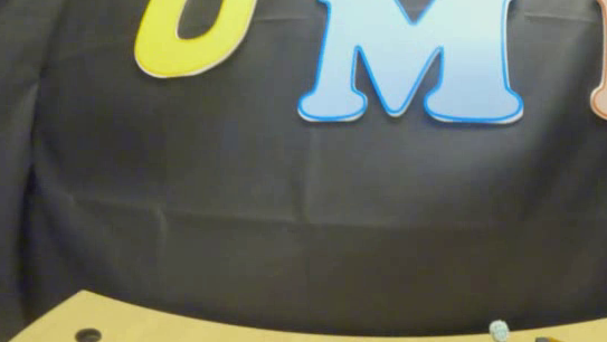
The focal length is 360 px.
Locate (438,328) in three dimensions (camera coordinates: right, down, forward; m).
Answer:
(0.228, 0.336, 0.574)

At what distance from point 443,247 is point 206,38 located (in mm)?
675

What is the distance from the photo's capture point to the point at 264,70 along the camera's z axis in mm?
665

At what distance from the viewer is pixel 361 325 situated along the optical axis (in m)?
0.61

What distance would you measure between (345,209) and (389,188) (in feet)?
0.28

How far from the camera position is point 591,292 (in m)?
0.49

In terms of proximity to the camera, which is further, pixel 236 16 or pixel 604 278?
pixel 236 16

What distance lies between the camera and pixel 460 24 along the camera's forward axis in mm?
557

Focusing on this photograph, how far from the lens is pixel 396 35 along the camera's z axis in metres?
0.59

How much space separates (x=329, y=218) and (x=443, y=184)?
21.0 cm

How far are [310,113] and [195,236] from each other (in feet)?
1.17

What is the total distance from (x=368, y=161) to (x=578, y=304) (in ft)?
1.73

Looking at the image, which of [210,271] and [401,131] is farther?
[210,271]

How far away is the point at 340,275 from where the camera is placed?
622mm

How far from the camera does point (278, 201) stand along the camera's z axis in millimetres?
651

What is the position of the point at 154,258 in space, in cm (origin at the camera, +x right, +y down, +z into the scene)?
(-35.3, 20.4, 74.1)

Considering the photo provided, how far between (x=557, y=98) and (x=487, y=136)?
0.520 feet

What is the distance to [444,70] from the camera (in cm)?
56.3

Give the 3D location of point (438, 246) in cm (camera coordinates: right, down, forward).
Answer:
(22.7, 15.0, 57.1)

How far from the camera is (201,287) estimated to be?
2.321ft

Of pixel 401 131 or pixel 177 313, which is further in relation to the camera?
pixel 177 313
